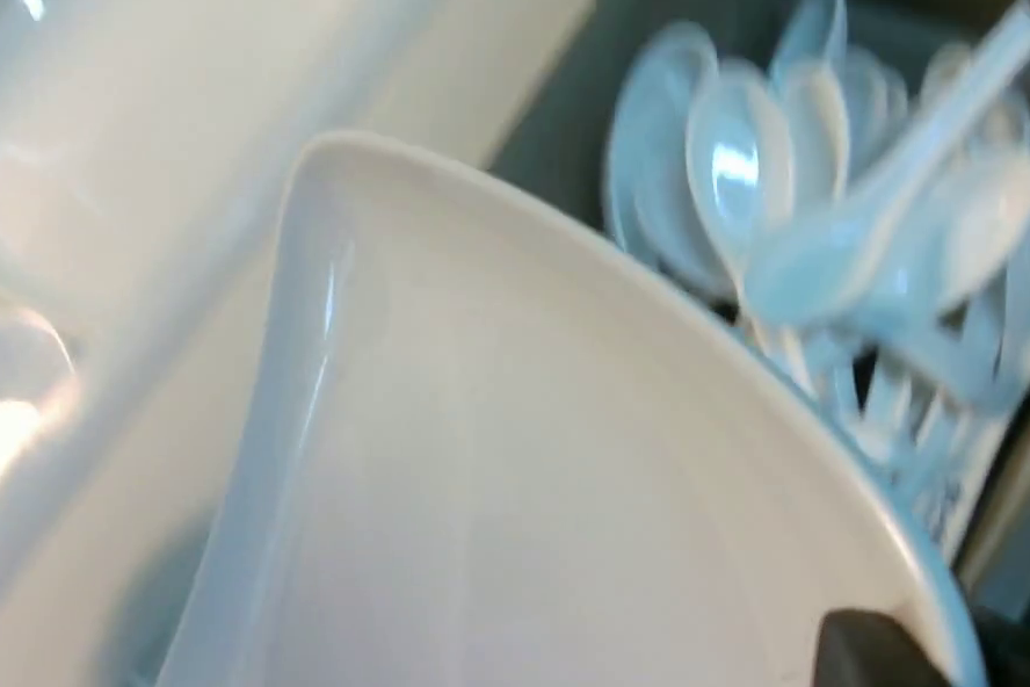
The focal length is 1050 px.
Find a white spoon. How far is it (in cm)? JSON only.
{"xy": [675, 59], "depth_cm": 41.2}
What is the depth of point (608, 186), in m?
0.41
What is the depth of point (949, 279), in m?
0.37
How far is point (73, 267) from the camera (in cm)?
54.4
